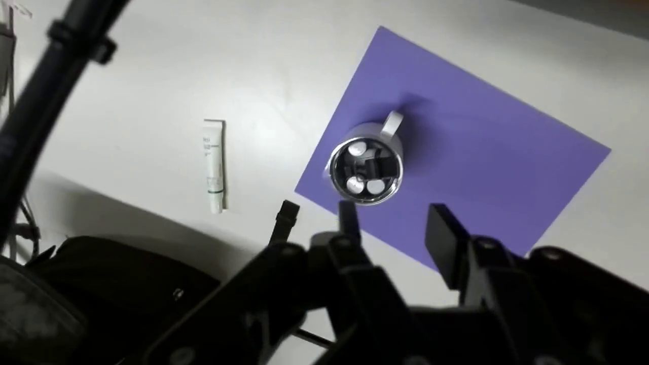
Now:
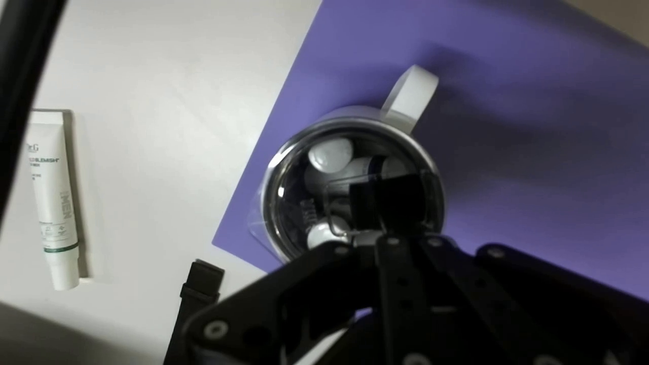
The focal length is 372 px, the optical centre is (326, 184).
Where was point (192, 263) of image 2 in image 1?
[283, 202]
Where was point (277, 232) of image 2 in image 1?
[335, 180]
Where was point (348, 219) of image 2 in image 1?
[364, 175]
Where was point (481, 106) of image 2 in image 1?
[435, 122]
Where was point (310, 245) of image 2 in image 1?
[347, 186]
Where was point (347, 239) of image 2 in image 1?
[363, 183]
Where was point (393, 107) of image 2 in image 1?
[383, 129]
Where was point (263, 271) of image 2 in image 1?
[321, 207]
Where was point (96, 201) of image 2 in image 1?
[233, 167]
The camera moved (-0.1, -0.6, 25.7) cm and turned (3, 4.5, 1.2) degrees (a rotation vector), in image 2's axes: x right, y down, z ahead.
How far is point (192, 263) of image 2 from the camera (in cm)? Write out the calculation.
Match in image 1: (283, 202)
Lens distortion: small
Without the rotation = (283, 202) rotated by (-3, -4.5, -1.2) degrees = (253, 223)
Shift in x = 253 − 192 = 61 px
Pixels from centre = 253 − 326 = -73 px
Depth = (focal length × move right − pixels from centre × move ahead) ÷ shift = (372 × (-0.1) − (-73) × 25.7) ÷ 61 = (-37.2 − (-1876.1)) ÷ 61 = 1838.9 ÷ 61 = 30.1 cm
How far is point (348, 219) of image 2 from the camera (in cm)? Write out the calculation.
Match in image 1: (364, 175)
Lens distortion: small
Without the rotation = (364, 175) rotated by (-3, -4.5, -1.2) degrees = (335, 194)
Shift in y = 194 − 219 = -25 px
Pixels from centre = 194 − 184 = 10 px
Depth = (focal length × move down − pixels from centre × move ahead) ÷ shift = (372 × (-0.6) − 10 × 25.7) ÷ (-25) = (-223.2 − 257) ÷ (-25) = -480.2 ÷ (-25) = 19.2 cm
